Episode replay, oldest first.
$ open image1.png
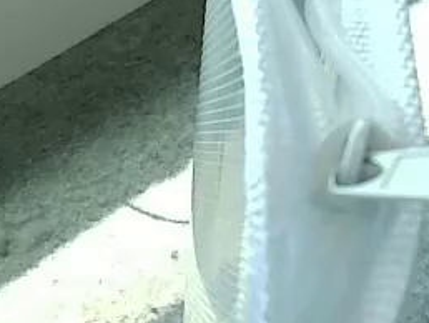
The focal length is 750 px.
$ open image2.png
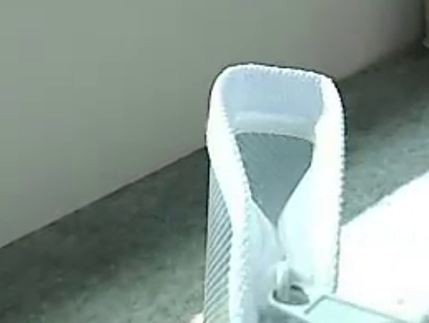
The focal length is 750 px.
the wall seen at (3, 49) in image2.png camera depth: 0.48 metres
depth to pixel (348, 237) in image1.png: 0.11 metres
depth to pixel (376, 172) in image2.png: 0.52 metres
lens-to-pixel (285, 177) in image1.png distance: 0.11 metres
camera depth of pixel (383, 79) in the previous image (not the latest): 0.12 metres
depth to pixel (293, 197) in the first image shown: 0.11 metres
